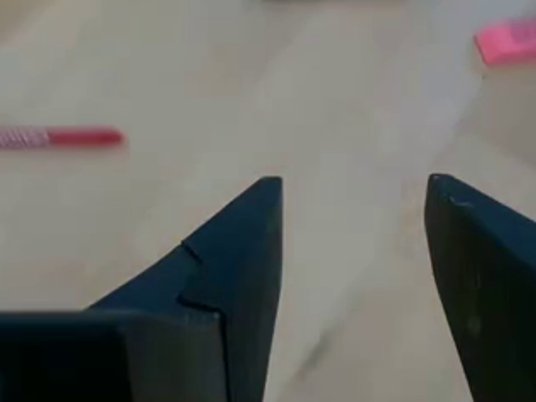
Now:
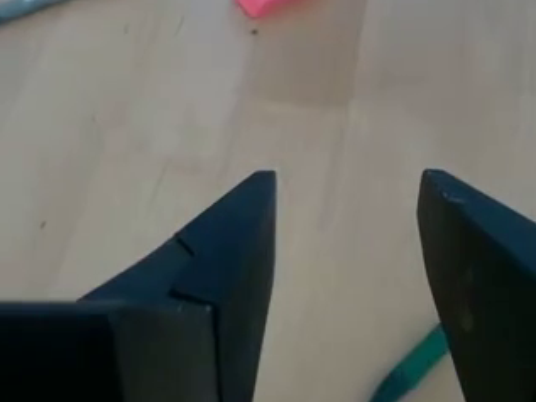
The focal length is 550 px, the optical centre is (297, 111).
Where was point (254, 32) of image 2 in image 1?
[483, 77]
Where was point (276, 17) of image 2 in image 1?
[507, 69]
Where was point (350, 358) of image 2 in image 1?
hidden
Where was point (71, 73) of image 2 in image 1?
[324, 59]
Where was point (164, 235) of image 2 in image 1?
[366, 219]
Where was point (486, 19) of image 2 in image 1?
out of view
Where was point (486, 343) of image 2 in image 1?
on the gripper
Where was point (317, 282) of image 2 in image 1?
hidden
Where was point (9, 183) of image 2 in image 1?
[257, 132]
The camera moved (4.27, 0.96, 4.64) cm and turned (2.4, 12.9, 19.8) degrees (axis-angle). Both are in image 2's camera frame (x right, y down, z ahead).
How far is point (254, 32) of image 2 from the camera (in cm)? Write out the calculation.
Match in image 1: (483, 77)
Lens distortion: small
Without the rotation = (483, 77) rotated by (-2.4, -12.9, -19.8) degrees = (337, 63)
Disparity in x = 337 − 254 = 83 px
Pixels from centre = 337 − 297 = 40 px
Depth = (focal length × move right − pixels from centre × move ahead) ÷ disparity = (550 × 4.27 − 40 × 4.64) ÷ 83 = (2348.5 − 185.6) ÷ 83 = 2162.9 ÷ 83 = 26.1 cm
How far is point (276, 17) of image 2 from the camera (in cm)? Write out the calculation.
Match in image 1: (507, 69)
Lens distortion: small
Without the rotation = (507, 69) rotated by (-2.4, -12.9, -19.8) degrees = (355, 49)
Disparity in x = 355 − 276 = 79 px
Pixels from centre = 355 − 297 = 58 px
Depth = (focal length × move right − pixels from centre × move ahead) ÷ disparity = (550 × 4.27 − 58 × 4.64) ÷ 79 = (2348.5 − 269.12) ÷ 79 = 2079.38 ÷ 79 = 26.3 cm
